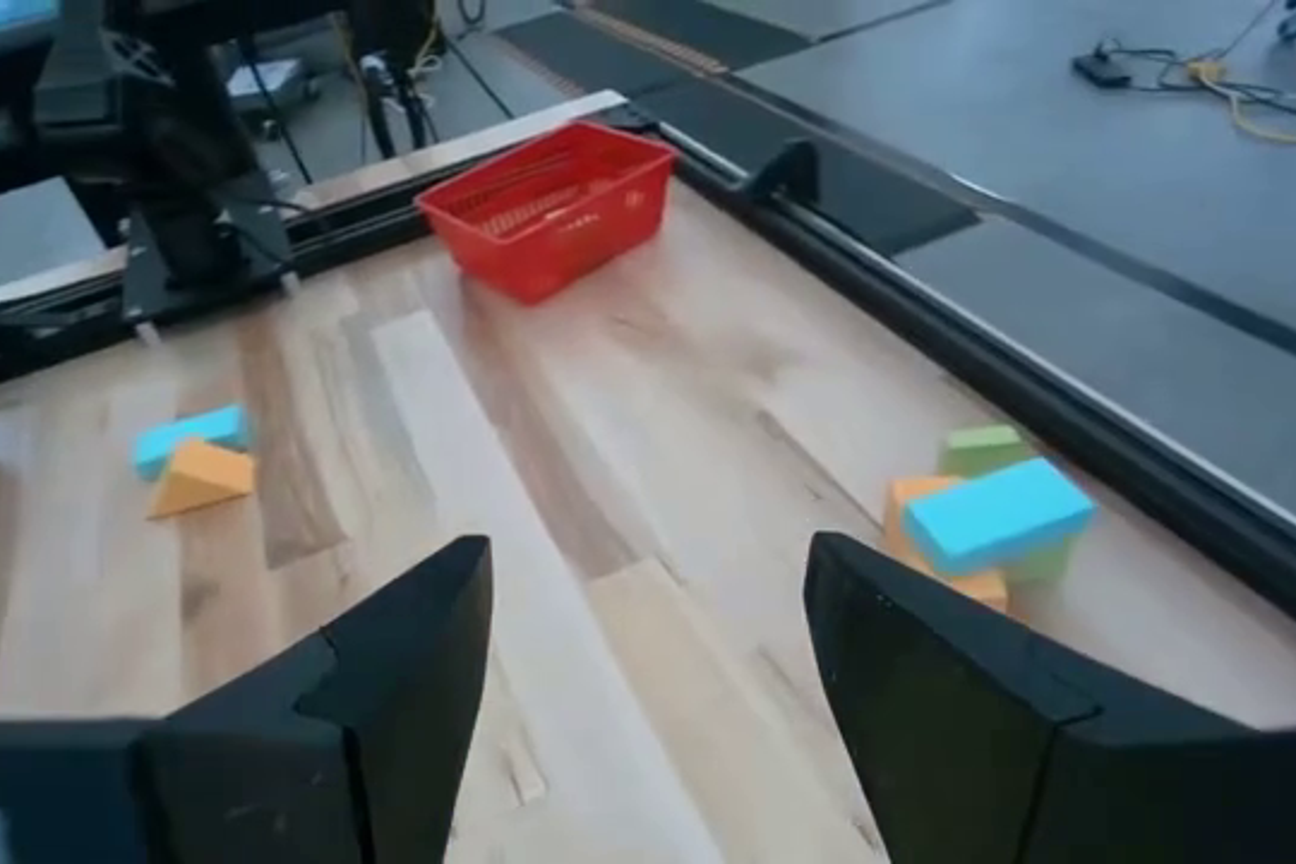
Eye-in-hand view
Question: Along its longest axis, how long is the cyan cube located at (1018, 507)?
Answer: Estimated 6.5cm.

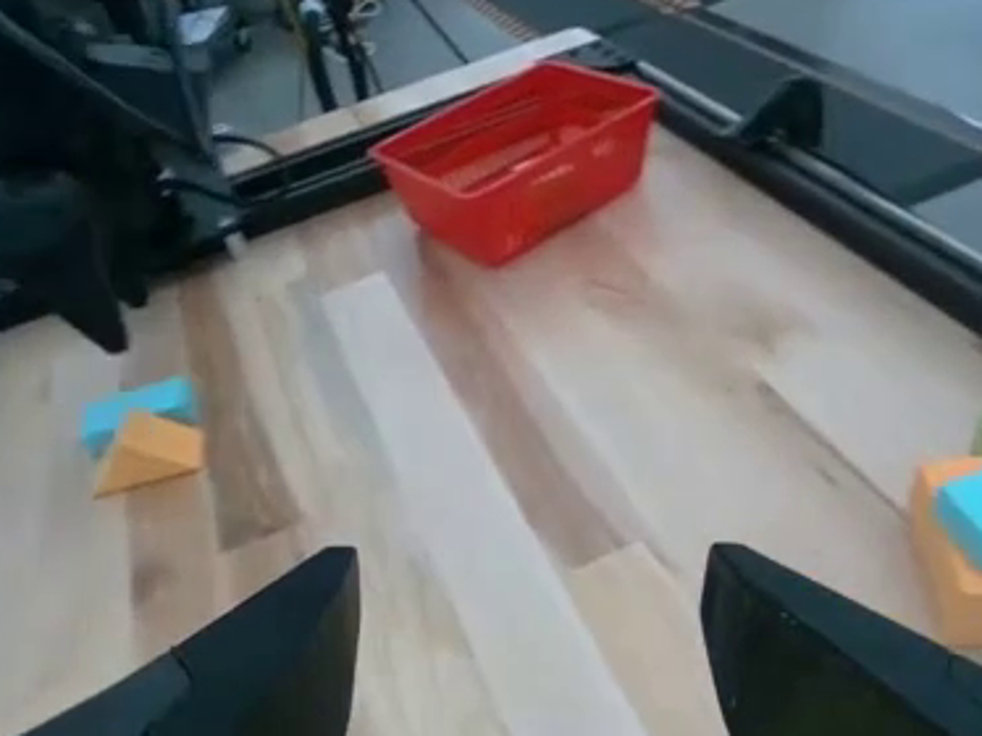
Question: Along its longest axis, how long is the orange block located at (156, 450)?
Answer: Estimated 4.9cm.

